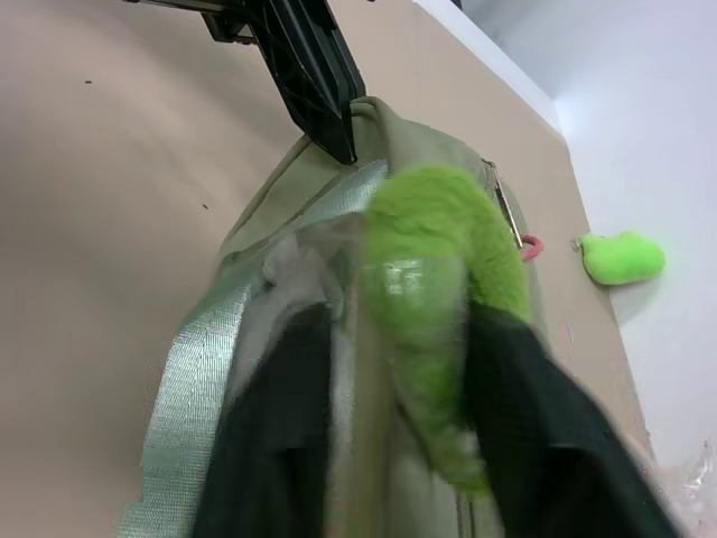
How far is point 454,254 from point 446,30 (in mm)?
722

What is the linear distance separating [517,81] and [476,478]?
0.861 m

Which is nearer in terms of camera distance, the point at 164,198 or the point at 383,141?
the point at 383,141

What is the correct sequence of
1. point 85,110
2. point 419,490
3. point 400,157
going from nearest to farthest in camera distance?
point 419,490 → point 400,157 → point 85,110

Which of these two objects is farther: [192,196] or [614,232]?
[614,232]

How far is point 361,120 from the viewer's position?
0.502 feet

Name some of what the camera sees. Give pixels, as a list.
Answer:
- pink clasp [529, 243]

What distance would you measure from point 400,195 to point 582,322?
52.7 centimetres

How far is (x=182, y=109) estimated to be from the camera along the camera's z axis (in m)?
0.290

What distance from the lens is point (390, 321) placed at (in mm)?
83

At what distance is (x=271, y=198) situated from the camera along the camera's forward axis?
16.7 cm

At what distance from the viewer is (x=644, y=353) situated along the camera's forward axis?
55.4 cm

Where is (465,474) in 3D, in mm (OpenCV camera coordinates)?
(22, 40, 86)

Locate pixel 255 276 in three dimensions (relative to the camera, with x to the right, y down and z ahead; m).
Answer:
(-0.032, 0.002, 0.144)

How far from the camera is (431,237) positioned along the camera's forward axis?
83mm

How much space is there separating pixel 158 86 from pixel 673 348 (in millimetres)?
610

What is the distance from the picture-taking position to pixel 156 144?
267mm

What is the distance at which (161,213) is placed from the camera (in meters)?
0.250
